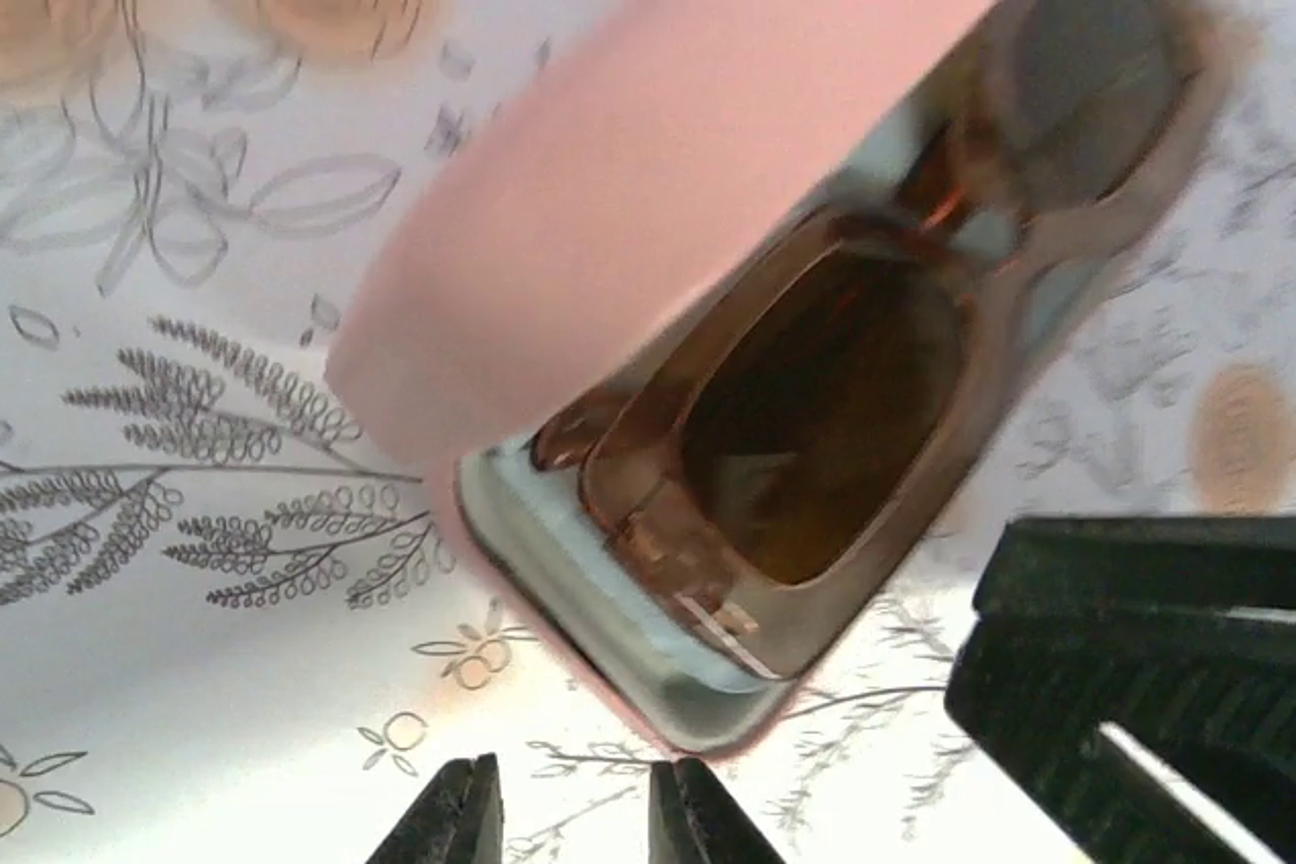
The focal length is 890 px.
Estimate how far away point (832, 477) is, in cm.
12.2
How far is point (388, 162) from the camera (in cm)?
12.0
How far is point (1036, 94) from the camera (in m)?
0.13
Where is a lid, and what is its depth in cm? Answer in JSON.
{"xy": [640, 168], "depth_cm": 4.6}
